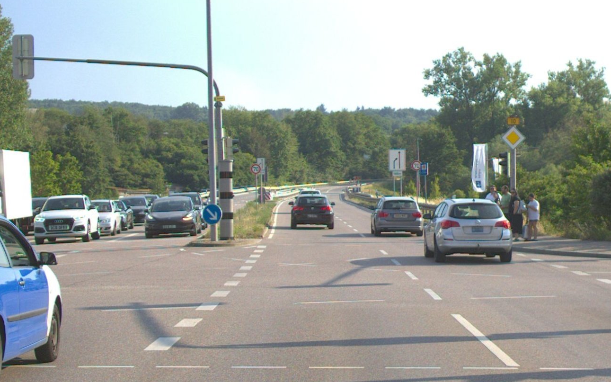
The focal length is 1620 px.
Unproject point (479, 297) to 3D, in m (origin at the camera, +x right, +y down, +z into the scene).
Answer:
(2.69, 1.63, 25.02)

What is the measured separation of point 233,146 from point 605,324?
100ft

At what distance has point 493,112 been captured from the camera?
54.5m

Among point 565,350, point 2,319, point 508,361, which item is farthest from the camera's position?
point 565,350

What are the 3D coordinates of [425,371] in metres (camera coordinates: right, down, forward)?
(1.07, 1.61, 14.47)

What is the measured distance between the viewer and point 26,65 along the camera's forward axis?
4957 centimetres

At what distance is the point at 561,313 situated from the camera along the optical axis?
2141 cm

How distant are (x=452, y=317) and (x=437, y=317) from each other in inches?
16.4

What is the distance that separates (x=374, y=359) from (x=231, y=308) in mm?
6886

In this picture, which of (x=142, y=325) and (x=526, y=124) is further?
(x=526, y=124)

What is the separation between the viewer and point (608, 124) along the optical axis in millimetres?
57158

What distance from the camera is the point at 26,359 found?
537 inches

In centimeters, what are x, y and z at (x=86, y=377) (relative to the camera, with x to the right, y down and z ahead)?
(-189, 159, 1403)

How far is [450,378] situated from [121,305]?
10.1m

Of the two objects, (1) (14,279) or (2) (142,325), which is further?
(2) (142,325)

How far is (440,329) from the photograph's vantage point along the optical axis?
1887 centimetres

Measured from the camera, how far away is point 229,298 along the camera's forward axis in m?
24.5

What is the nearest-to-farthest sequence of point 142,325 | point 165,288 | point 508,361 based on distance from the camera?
point 508,361
point 142,325
point 165,288

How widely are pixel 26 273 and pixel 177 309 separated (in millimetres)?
8684

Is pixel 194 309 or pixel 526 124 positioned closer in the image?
pixel 194 309

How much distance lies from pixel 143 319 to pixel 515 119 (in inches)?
1372

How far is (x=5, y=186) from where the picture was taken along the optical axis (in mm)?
57430

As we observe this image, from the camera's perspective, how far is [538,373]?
14.3m
